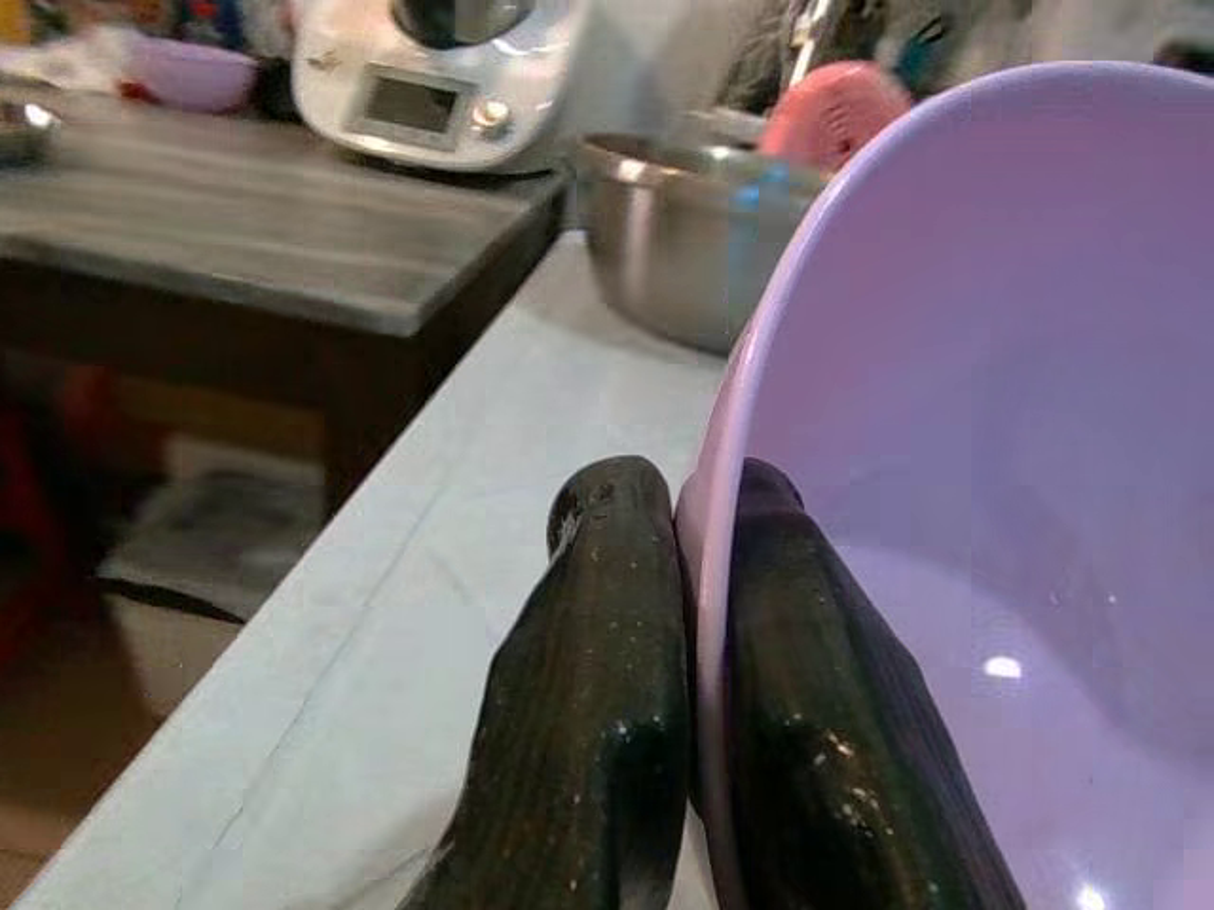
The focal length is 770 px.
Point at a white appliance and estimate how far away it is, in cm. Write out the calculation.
Position in the image: (399, 95)
Endpoints: (294, 86), (568, 86)
Size in the image = 568 - 294 = 274 px
True size ≈ 28.7 cm
Depth = focal length * true size / size in the image = 770 * 28.7 / 274 = 80.7 cm
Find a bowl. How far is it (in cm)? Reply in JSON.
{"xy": [1013, 455], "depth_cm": 13.4}
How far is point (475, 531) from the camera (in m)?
0.265
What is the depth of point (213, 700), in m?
0.183
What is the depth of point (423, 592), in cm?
23.2
